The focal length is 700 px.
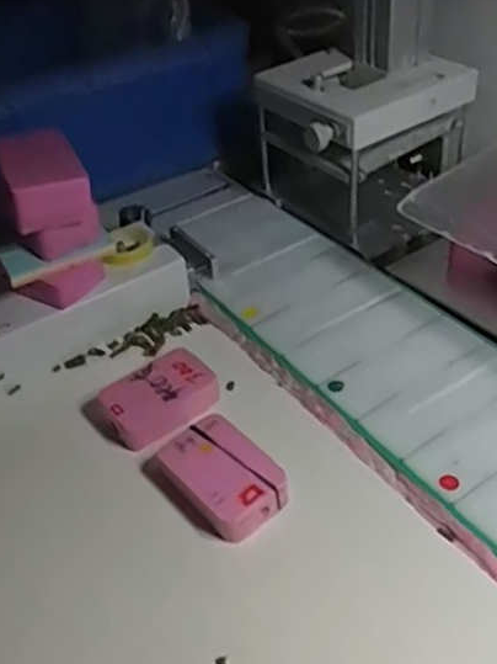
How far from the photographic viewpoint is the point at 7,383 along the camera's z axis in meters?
0.483

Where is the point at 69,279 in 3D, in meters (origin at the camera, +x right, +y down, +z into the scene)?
(-0.122, -0.036, 0.476)

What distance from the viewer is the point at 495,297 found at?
0.541m

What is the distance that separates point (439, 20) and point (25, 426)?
0.441 m

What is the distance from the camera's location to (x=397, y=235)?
1.946ft

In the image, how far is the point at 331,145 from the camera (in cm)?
53.3

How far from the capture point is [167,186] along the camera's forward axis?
69.9 centimetres

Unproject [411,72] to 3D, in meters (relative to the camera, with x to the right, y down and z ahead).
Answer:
(0.131, -0.209, 0.570)

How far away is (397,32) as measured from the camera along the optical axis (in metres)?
0.550

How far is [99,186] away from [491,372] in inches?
15.05

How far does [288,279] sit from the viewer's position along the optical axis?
54.7cm

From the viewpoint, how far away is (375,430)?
1.396 ft

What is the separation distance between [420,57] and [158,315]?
0.297 m

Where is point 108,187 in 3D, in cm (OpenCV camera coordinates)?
(-13.0, -13.4, 65.4)

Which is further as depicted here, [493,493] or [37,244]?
[37,244]

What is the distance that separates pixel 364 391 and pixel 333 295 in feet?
0.339

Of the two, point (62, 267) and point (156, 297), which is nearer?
point (62, 267)

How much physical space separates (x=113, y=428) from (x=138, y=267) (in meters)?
0.129

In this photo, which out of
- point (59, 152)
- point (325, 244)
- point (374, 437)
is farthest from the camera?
point (325, 244)

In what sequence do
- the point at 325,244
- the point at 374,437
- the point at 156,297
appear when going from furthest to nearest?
the point at 325,244
the point at 156,297
the point at 374,437

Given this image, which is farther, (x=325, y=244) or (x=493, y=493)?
(x=325, y=244)

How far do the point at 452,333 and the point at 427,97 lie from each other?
0.595ft

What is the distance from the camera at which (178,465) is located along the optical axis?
15.60 inches
